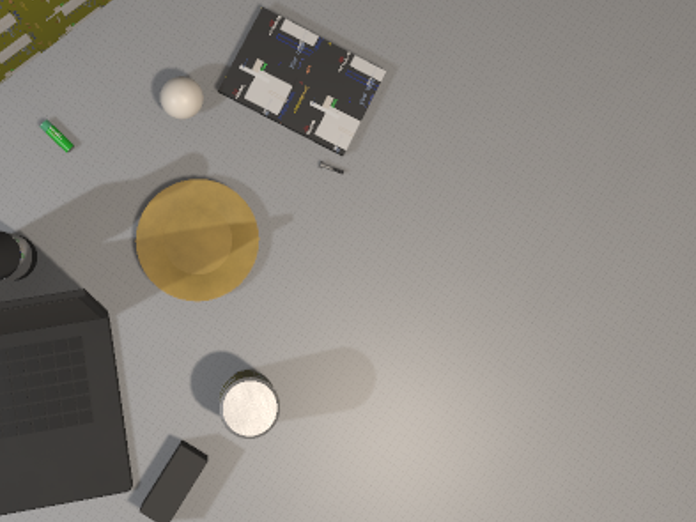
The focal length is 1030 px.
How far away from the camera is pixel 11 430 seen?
1.324 meters

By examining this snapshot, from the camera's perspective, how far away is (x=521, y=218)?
142.8 cm

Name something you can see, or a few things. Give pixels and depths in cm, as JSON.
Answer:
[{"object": "ball", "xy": [181, 98], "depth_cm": 131.6}, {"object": "box", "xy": [174, 483], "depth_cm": 131.7}]

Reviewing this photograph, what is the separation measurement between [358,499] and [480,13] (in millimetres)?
686

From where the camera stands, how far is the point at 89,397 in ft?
4.389

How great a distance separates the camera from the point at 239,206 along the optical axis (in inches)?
53.71

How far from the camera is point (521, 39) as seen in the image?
1.433 meters

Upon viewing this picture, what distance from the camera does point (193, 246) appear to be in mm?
1366

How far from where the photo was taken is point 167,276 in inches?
53.29

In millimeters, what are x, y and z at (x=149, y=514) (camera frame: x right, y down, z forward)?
(-248, 315, 1312)

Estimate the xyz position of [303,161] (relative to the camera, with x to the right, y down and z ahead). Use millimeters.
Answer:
(-60, -135, 1391)

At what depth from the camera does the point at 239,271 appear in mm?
1363

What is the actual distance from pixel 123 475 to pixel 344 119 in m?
0.547
